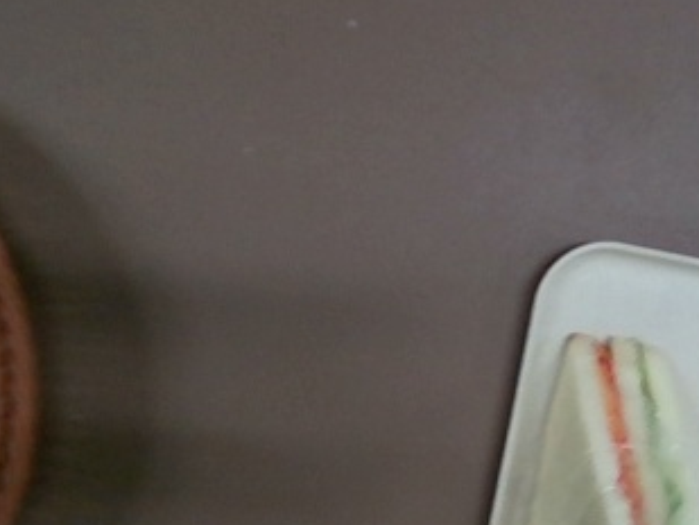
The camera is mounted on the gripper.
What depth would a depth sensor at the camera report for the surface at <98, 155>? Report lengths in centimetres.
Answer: Roughly 43.3 centimetres
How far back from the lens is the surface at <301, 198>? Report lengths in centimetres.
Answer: Roughly 42.7 centimetres
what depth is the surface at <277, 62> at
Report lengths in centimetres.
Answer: Roughly 42.5 centimetres
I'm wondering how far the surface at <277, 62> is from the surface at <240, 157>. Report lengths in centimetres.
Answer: Roughly 4.7 centimetres
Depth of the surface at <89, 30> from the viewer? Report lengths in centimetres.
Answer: Roughly 43.1 centimetres
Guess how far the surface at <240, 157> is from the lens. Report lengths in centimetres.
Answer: Roughly 42.8 centimetres
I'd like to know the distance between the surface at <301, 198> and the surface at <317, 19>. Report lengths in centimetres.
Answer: Roughly 8.3 centimetres
